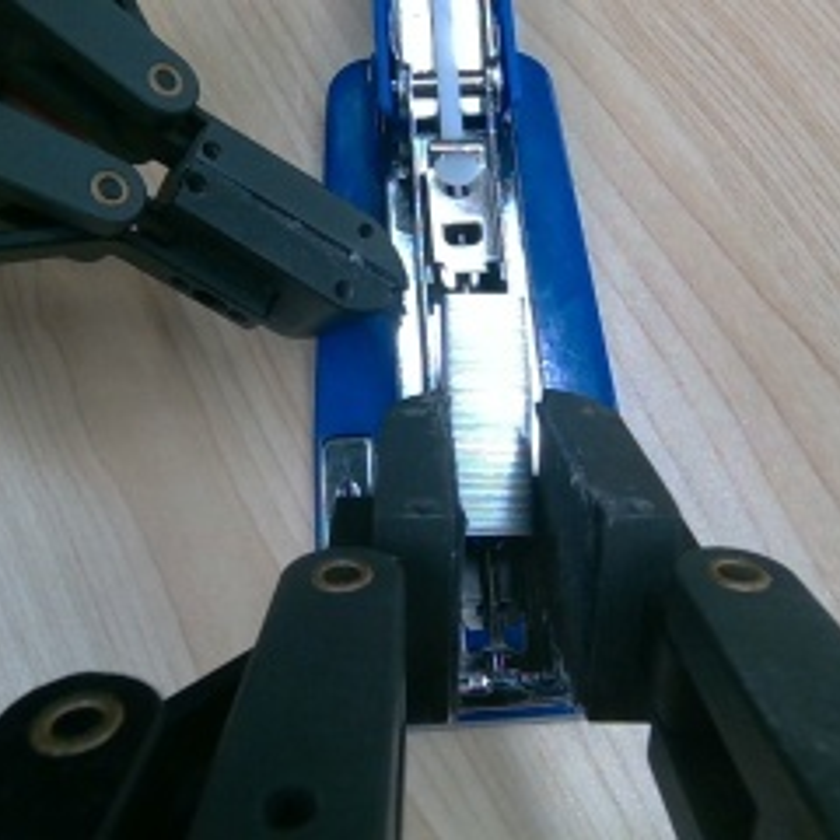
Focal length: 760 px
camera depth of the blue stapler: 0.133 meters.
